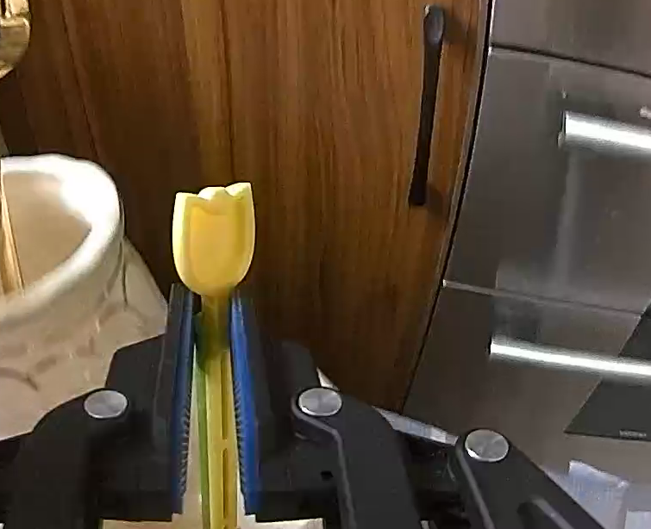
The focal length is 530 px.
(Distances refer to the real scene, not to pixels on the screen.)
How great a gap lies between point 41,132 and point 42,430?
49.3 centimetres

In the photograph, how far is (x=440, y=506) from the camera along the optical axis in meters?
0.075

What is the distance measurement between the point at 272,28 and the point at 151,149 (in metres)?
0.171

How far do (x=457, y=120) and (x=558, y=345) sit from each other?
0.254 metres

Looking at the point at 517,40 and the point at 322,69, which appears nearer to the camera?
the point at 517,40

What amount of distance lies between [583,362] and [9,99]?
0.605 m

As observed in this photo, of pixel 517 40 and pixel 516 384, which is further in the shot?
pixel 516 384

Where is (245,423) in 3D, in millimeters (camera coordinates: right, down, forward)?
(-12, 26, 84)

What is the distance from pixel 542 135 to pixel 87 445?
35.6cm

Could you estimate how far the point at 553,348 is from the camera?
17.20 inches

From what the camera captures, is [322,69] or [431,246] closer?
[322,69]

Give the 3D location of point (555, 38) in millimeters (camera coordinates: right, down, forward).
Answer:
(157, -136, 301)

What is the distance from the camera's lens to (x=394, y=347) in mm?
534

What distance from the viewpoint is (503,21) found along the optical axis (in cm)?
30.3

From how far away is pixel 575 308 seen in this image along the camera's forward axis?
1.455 feet

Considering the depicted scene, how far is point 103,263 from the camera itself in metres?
0.140

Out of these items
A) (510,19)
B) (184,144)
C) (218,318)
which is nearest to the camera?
(218,318)

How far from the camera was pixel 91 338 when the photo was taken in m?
0.145

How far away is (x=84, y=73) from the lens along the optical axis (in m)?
0.406

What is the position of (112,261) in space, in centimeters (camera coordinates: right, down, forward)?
(-6.1, 0.0, 14.5)

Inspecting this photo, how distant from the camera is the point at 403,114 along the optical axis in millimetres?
366

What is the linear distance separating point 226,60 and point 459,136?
18.1 centimetres

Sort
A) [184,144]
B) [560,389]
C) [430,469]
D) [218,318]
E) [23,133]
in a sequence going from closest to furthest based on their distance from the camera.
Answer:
1. [430,469]
2. [218,318]
3. [184,144]
4. [23,133]
5. [560,389]
